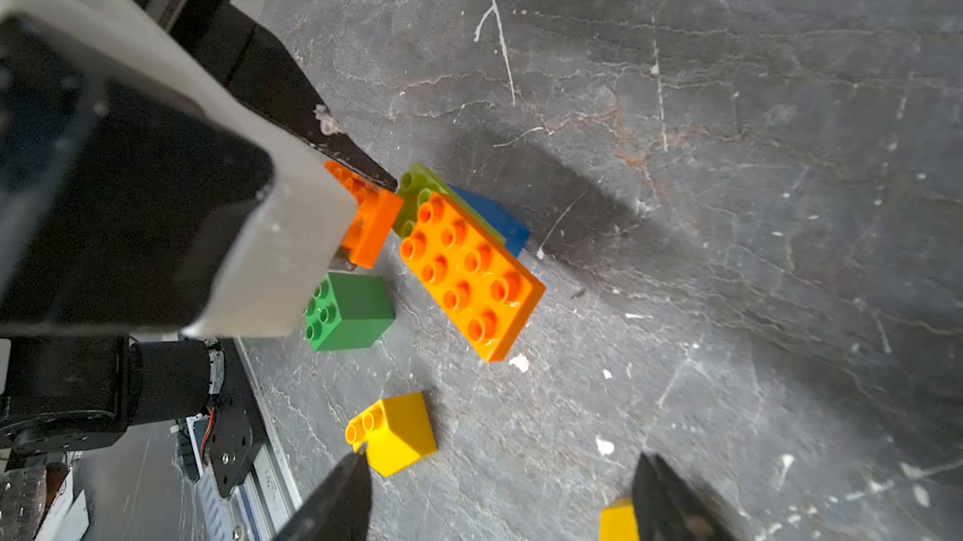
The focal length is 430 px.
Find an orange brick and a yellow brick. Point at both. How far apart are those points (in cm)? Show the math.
Orange brick: at (485, 290), depth ≈ 15.7 cm
Yellow brick: at (392, 426), depth ≈ 22.2 cm
Difference in the image plane ≈ 9.0 cm
Depth difference = 22.2 - 15.7 = 6.5 cm
Total distance = √(difference in the image plane² + depth difference²) = √(9.0² + 6.5²) = 11.1 cm
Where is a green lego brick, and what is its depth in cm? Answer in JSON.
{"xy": [349, 312], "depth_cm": 24.8}
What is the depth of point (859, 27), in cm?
15.0
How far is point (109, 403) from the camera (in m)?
0.307
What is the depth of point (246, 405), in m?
0.353
